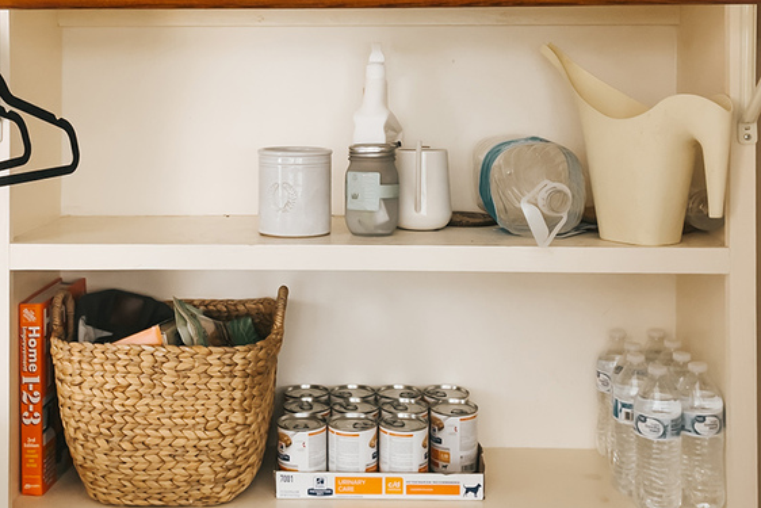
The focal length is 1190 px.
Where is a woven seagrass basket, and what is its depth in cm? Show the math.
Location: (168, 409)
Endpoints: (65, 431), (272, 386)
Apparent size = √((272 − 65)² + (431 − 386)²) = 212 px
Actual size ≈ 31.1 cm
Depth = focal length × actual size / apparent size = 1190 × 31.1 / 212 = 174.6 cm
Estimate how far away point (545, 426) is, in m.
2.036
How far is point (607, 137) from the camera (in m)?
1.785
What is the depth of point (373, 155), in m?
1.818
